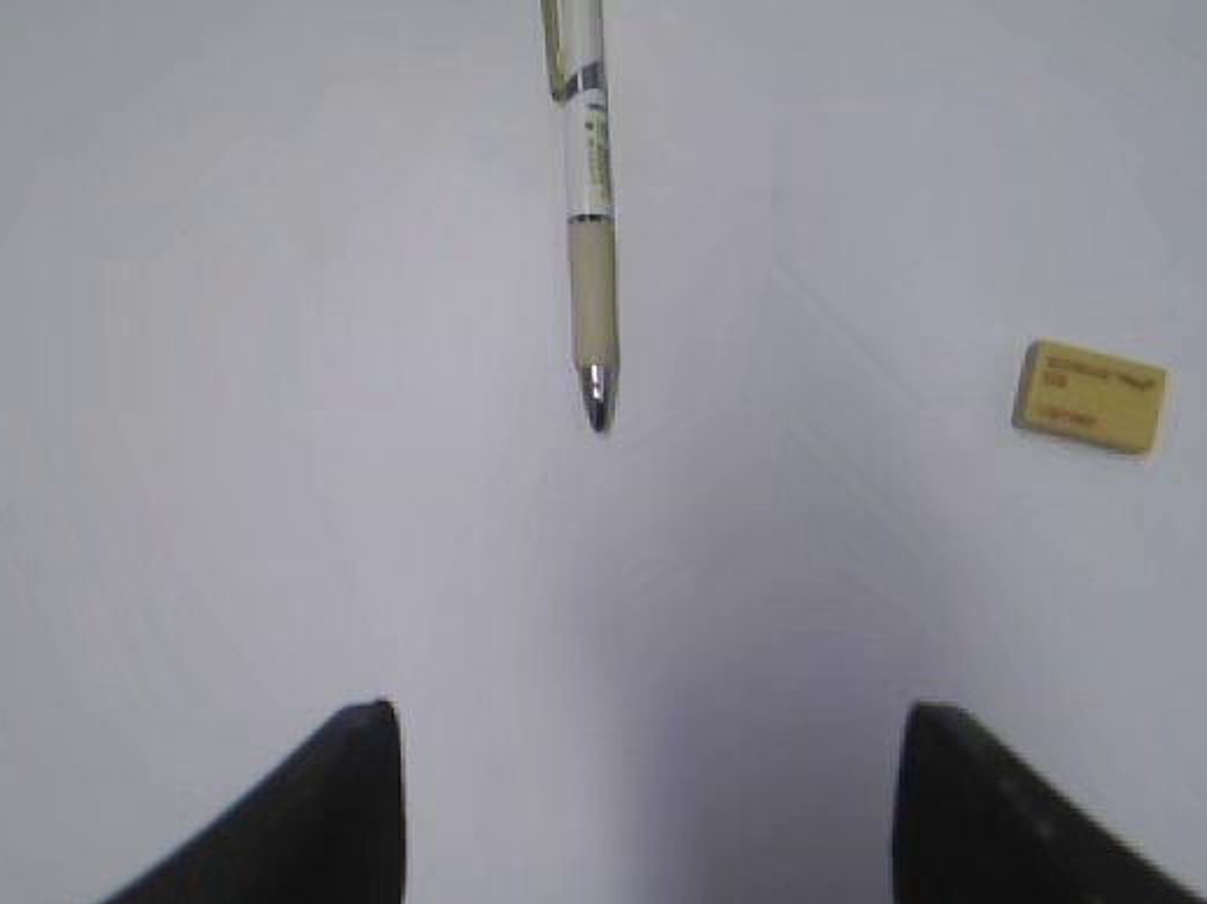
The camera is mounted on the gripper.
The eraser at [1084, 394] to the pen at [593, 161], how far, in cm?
14
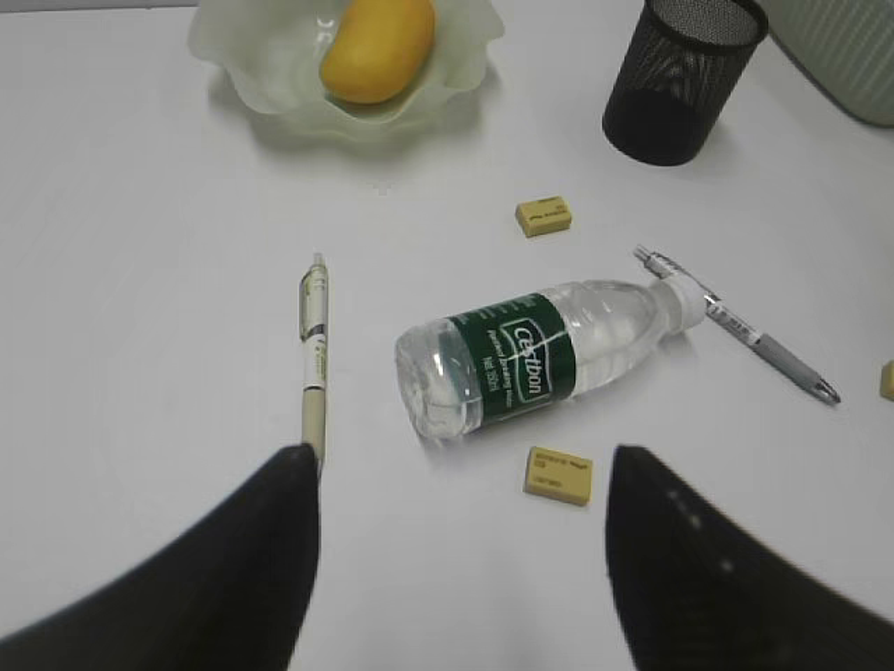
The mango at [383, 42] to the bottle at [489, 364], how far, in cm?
27
